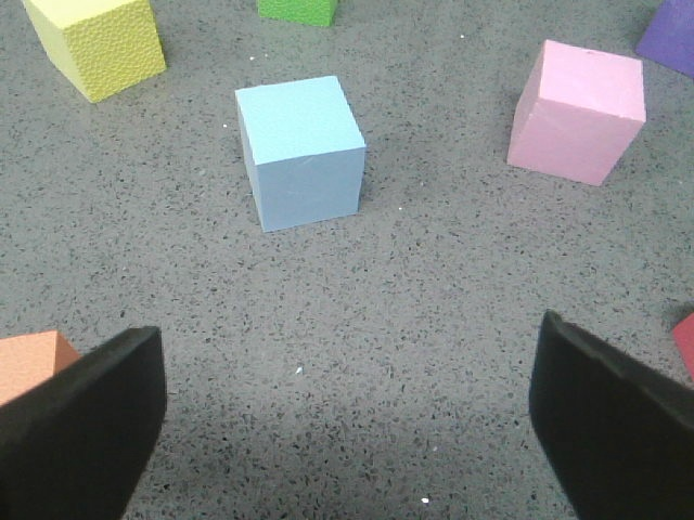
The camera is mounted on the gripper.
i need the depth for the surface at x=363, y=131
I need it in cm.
37.4 centimeters

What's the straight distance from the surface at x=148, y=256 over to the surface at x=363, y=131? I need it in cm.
16.6 centimeters

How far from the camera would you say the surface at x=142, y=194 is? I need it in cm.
33.0 centimeters

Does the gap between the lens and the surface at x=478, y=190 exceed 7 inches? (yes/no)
yes

